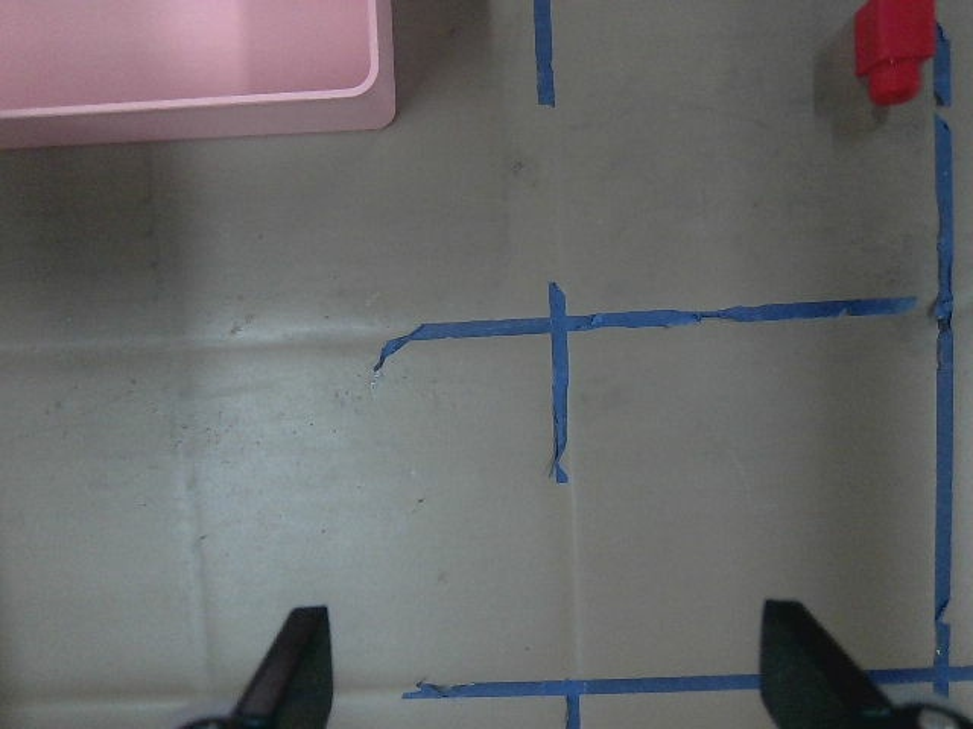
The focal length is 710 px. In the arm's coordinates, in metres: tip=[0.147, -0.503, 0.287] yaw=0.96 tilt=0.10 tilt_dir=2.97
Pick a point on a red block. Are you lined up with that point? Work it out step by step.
Red block: at (893, 29)
Spot straight below the gripper: (529, 443)
Gap right in the picture ≈ 0.207 m
Gap up in the picture ≈ 0.236 m
Picture right, in the arm's axes = (cos(yaw), sin(yaw)) = (cos(0.96), sin(0.96)) = (0.574, 0.819)
Picture up, in the arm's axes = (-sin(yaw), cos(yaw)) = (-0.819, 0.574)
Move = gap right × picture right + gap up × picture up = 0.207 × (0.574, 0.819) + 0.236 × (-0.819, 0.574) = (-0.074, 0.305) m
Goal = tip + move = (0.147, -0.503) + (-0.074, 0.305) = (0.073, -0.198) m
Length of the move = √((-0.074)² + 0.305²) = 0.314 m
Lined up (within 0.02 m)? 0.314 ≥ 0.02, so no
